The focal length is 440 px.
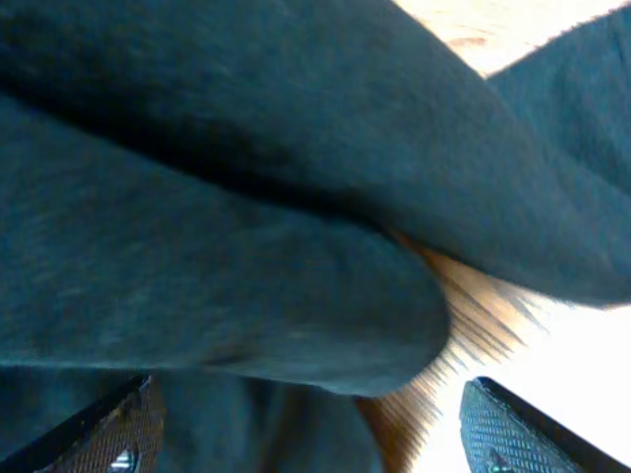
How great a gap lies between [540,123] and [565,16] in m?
0.063

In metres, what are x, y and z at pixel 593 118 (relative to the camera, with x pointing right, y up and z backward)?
(0.136, 0.058, -0.216)

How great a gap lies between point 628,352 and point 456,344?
77 mm

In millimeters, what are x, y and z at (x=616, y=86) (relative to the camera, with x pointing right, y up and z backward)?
(147, 73, -214)

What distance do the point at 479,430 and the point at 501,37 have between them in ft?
0.798

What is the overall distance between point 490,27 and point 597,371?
19.8cm

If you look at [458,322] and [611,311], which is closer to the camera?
[611,311]

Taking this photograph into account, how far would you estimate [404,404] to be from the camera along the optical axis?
0.250 m

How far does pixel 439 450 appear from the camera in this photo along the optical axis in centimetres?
23.4

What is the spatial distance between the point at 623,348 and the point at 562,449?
17.1cm

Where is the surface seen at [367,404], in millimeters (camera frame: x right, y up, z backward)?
(31, -100, -263)

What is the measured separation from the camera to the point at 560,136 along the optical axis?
0.223 metres

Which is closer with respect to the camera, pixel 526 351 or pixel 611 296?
pixel 611 296

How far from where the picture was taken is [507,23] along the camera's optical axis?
0.840ft

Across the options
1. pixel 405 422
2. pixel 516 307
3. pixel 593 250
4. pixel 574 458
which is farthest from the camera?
pixel 405 422

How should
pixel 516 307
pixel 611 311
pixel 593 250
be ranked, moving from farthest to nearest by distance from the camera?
pixel 516 307, pixel 611 311, pixel 593 250

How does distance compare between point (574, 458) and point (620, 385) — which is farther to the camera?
point (620, 385)

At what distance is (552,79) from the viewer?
0.756 ft

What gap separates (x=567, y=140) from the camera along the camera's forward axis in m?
0.221

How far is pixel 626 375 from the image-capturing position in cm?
19.4

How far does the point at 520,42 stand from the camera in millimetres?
250

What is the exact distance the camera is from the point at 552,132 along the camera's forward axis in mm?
225
